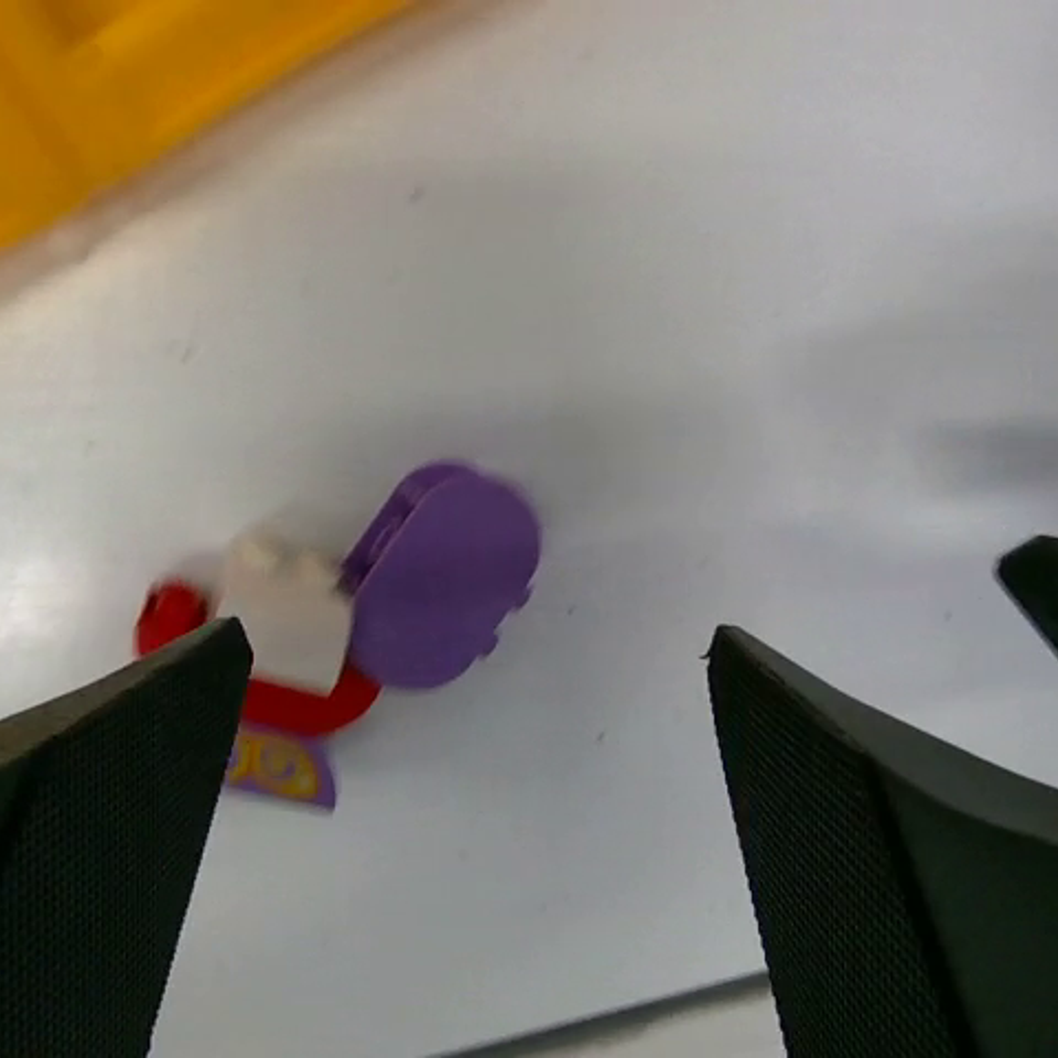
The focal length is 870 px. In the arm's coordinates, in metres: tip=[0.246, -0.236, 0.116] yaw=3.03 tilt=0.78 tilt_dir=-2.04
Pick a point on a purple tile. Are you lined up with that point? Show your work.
Purple tile: pixel (278, 768)
Going straight down, the gripper lands at: (389, 554)
Offset right in the picture: about -0.030 m
Offset up in the picture: about -0.056 m
Picture right, in the arm's axes = (cos(yaw), sin(yaw)) = (cos(3.03), sin(3.03)) = (-0.994, 0.111)
Picture up, in the arm's axes = (-sin(yaw), cos(yaw)) = (-0.111, -0.994)
Move = offset right * picture right + offset up * picture up = -0.030 * (-0.994, 0.111) + (-0.056) * (-0.111, -0.994) = (0.036, 0.052) m
Target = tip + move = (0.246, -0.236) + (0.036, 0.052) = (0.282, -0.184) m
Distance to move = sqrt(0.036^2 + 0.052^2) = 0.063 m
Lined up (within 0.02 m)? 0.063 >= 0.02, so no
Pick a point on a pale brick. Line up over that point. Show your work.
Pale brick: pixel (292, 605)
Going straight down, the gripper lands at: (389, 554)
Offset right in the picture: about -0.025 m
Offset up in the picture: about -0.012 m
Picture right, in the arm's axes = (cos(yaw), sin(yaw)) = (cos(3.03), sin(3.03)) = (-0.994, 0.111)
Picture up, in the arm's axes = (-sin(yaw), cos(yaw)) = (-0.111, -0.994)
Move = offset right * picture right + offset up * picture up = -0.025 * (-0.994, 0.111) + (-0.012) * (-0.111, -0.994) = (0.026, 0.009) m
Target = tip + move = (0.246, -0.236) + (0.026, 0.009) = (0.272, -0.227) m
Distance to move = sqrt(0.026^2 + 0.009^2) = 0.028 m
Already lined up (within 0.02 m)? 0.028 >= 0.02, so no
